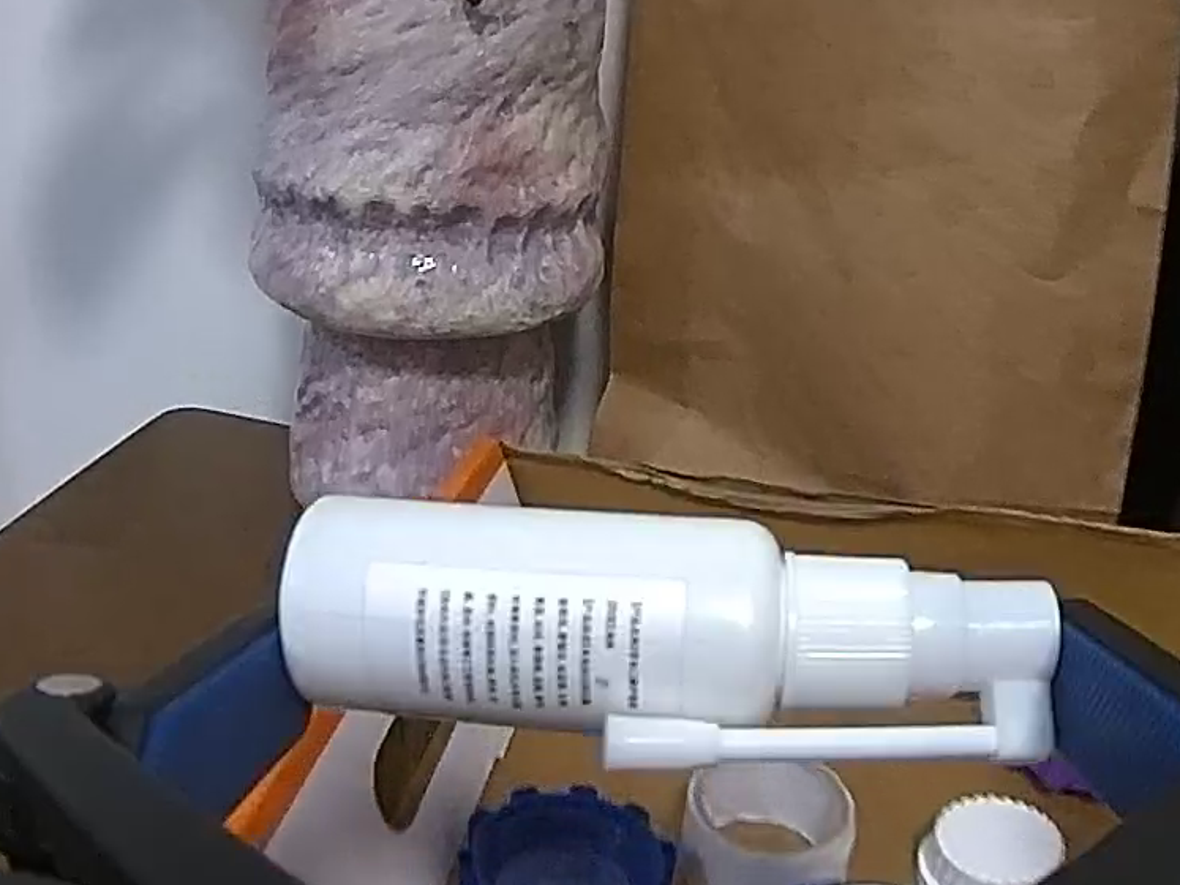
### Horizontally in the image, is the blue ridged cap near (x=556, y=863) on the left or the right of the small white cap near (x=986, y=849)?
left

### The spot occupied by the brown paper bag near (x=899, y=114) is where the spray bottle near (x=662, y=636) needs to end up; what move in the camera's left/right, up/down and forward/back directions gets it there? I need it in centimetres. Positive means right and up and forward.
[8.0, 10.9, 27.7]

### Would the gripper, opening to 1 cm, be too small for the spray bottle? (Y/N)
Y

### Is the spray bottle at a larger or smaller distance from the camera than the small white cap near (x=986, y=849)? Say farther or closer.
closer

